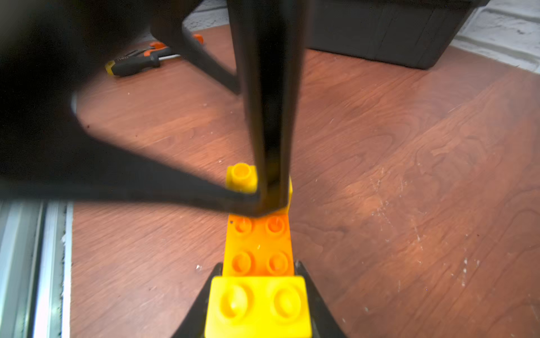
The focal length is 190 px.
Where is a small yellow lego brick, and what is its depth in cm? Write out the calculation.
Position in the image: (256, 306)
Endpoints: (208, 307), (308, 307)
Size in the image = 308 - 208 = 100 px
Actual size: about 3.2 cm
Distance = focal length * actual size / size in the image = 190 * 3.2 / 100 = 6.1 cm
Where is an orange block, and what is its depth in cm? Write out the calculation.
Position in the image: (257, 244)
Endpoints: (225, 245), (290, 244)
Size in the image = sqrt((290 - 225)^2 + (245 - 244)^2) = 65 px
Actual size: about 2.9 cm
Distance = focal length * actual size / size in the image = 190 * 2.9 / 65 = 8.5 cm
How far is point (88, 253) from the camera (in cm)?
14.9
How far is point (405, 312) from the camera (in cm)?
12.5
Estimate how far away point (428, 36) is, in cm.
31.9
